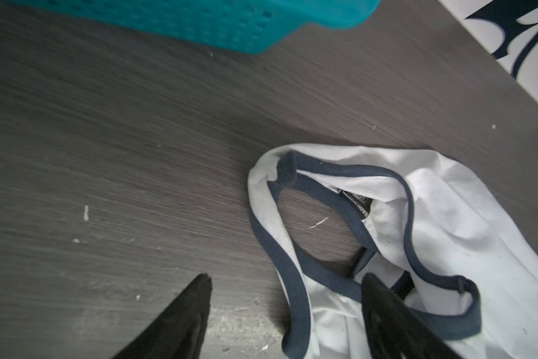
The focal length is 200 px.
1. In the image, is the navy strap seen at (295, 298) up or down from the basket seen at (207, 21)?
down
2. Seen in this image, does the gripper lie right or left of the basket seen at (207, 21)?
right
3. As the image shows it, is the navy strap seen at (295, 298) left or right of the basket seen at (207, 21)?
right
